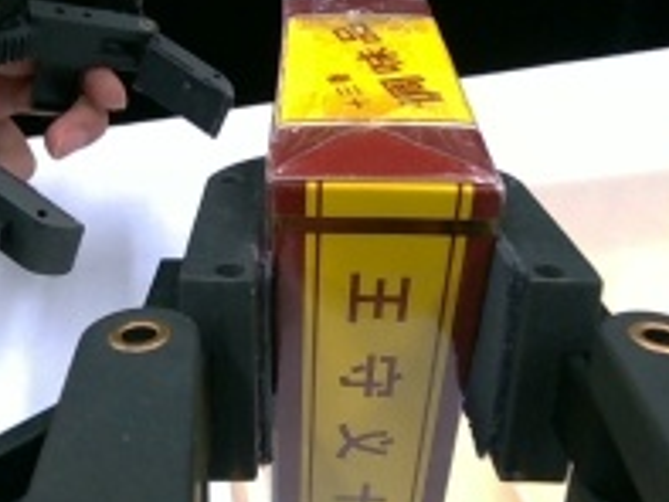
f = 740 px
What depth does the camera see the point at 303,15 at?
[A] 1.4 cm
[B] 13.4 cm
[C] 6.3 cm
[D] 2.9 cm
[B] 13.4 cm
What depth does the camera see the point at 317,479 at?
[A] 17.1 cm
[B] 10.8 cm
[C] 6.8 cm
[B] 10.8 cm
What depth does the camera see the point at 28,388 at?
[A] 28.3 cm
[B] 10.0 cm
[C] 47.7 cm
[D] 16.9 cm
[A] 28.3 cm
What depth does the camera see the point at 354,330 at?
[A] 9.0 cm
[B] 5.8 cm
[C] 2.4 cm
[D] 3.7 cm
[A] 9.0 cm
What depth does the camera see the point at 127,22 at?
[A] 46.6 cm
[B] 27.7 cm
[B] 27.7 cm
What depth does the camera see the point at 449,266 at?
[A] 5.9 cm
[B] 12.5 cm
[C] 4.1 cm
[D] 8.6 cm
[D] 8.6 cm
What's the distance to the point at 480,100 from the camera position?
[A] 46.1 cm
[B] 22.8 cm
[A] 46.1 cm
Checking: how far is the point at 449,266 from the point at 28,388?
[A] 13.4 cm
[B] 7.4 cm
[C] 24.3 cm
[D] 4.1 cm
[C] 24.3 cm
